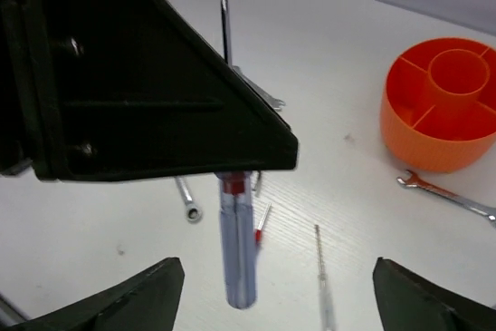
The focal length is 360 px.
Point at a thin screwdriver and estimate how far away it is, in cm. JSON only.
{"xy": [326, 301], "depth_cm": 43.1}
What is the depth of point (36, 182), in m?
0.558
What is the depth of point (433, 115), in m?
0.410
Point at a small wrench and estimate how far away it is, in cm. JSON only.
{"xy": [494, 215], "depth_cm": 43.6}
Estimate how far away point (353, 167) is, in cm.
48.9
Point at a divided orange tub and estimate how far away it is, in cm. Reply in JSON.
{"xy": [453, 94], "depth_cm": 37.2}
